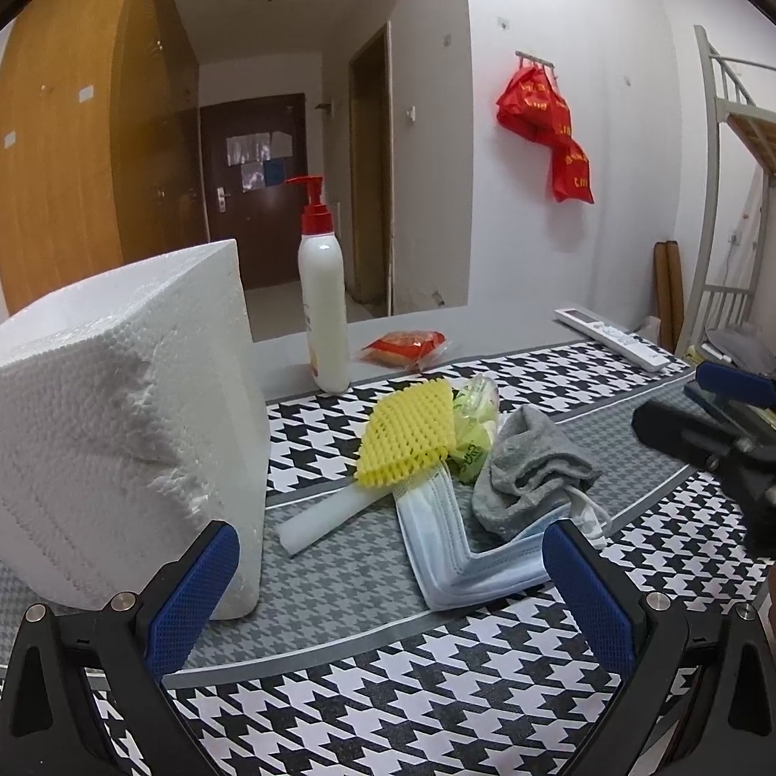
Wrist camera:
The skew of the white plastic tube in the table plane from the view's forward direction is 52 deg.
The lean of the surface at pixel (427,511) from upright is 56 deg.
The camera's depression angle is 32 deg.
